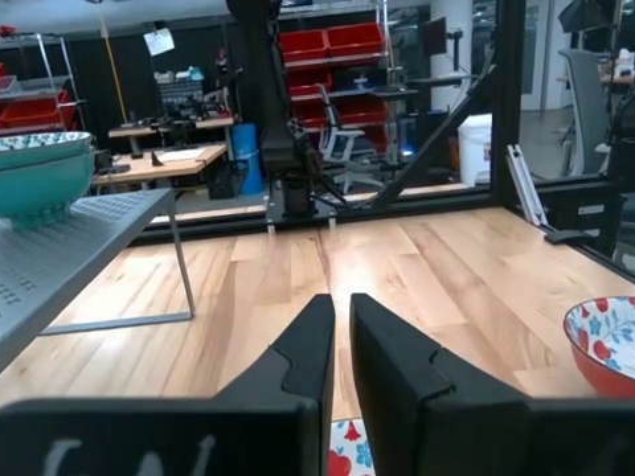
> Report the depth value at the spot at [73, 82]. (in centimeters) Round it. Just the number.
467
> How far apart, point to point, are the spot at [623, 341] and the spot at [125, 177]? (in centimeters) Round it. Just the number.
194
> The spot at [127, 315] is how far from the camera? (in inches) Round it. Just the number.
21
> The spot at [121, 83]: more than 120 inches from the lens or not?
yes
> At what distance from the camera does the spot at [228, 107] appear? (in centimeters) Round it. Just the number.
457
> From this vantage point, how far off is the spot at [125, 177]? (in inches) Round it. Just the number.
75
